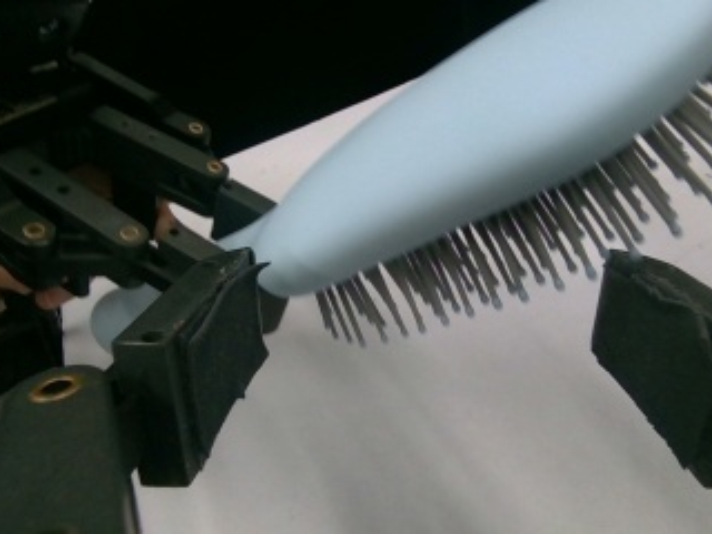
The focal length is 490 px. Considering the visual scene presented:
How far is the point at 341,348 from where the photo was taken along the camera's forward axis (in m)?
0.232

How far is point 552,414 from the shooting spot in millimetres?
180

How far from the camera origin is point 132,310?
6.95 inches

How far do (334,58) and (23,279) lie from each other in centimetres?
97.9

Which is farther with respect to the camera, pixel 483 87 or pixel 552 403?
pixel 552 403

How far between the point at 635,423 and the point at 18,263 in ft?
0.668

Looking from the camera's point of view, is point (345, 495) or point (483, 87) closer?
point (483, 87)

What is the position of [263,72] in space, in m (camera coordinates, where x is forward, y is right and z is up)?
(0.976, -0.182, 0.388)

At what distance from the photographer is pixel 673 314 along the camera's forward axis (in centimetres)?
7.5

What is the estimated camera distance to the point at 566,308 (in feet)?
0.717

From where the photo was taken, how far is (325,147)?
16.17 inches

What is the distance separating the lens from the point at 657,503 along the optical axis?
0.148 meters

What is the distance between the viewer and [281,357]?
0.778ft

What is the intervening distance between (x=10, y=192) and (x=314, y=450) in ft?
0.439

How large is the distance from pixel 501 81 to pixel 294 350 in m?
0.182

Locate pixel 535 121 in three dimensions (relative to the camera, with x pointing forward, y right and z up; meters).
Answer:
(0.075, 0.029, 0.023)

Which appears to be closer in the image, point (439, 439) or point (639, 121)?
point (639, 121)

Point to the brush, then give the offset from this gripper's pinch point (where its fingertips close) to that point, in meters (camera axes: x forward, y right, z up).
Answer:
(508,143), offset (-0.034, 0.009, 0.027)
